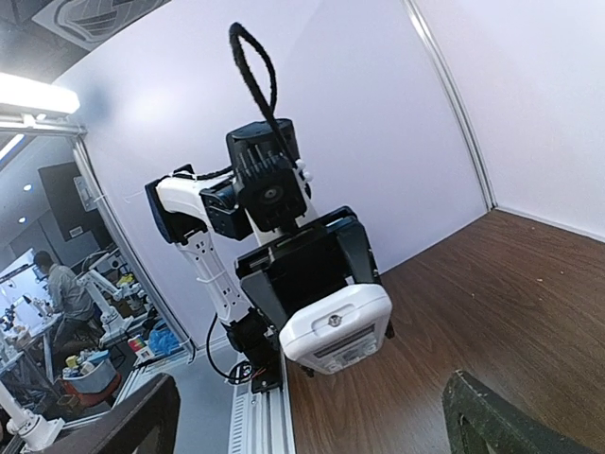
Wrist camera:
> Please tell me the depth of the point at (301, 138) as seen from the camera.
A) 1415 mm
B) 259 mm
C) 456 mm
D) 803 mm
D
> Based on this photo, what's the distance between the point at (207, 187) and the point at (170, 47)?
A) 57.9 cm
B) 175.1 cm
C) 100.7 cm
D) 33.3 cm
A
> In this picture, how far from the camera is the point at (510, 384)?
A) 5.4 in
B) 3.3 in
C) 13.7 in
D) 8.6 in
C
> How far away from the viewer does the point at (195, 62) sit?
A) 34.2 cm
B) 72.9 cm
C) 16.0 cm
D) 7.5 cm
B
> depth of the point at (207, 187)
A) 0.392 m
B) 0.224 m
A
